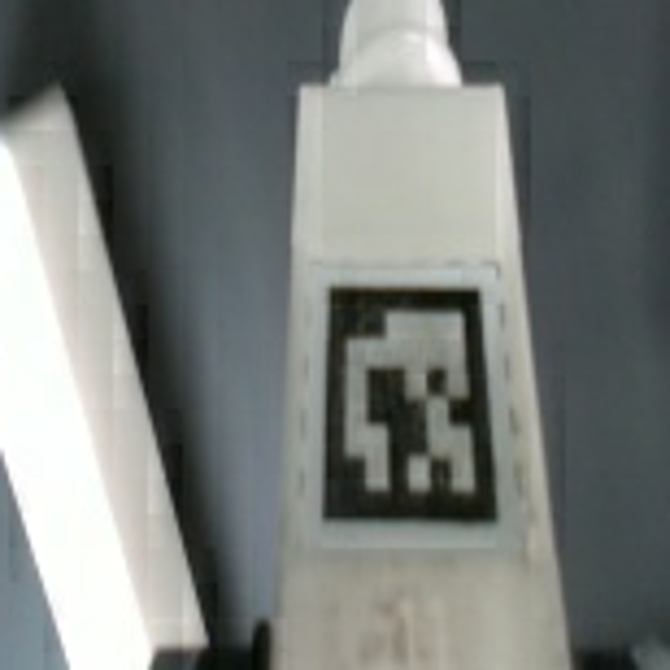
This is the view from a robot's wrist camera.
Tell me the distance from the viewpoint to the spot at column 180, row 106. Approximately 7 in.
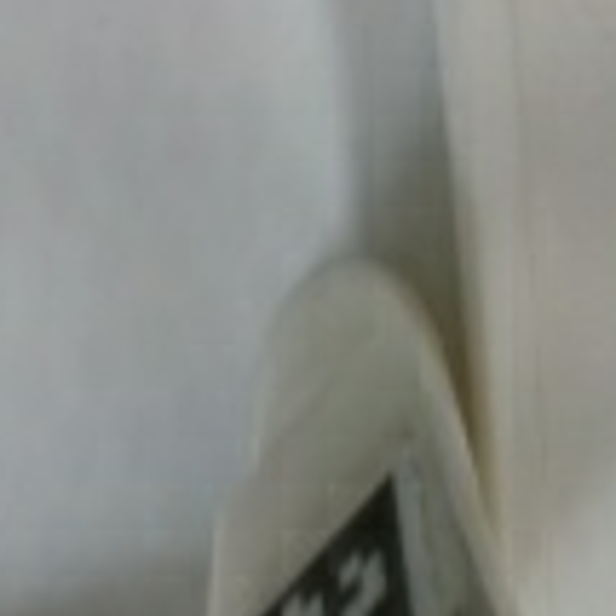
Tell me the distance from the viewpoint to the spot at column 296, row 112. Approximately 6 in.
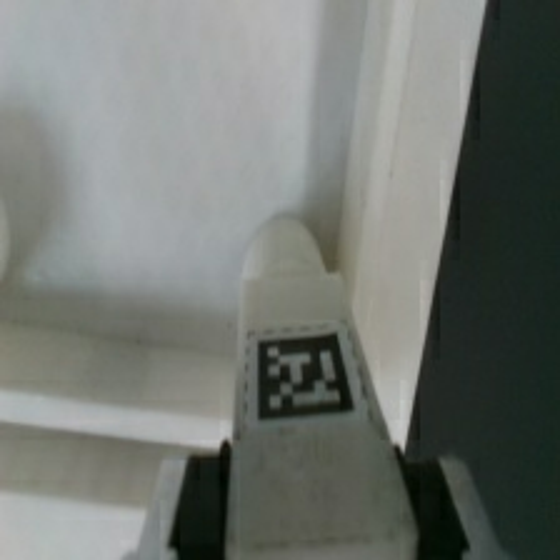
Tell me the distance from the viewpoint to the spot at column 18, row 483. Approximately 5 in.
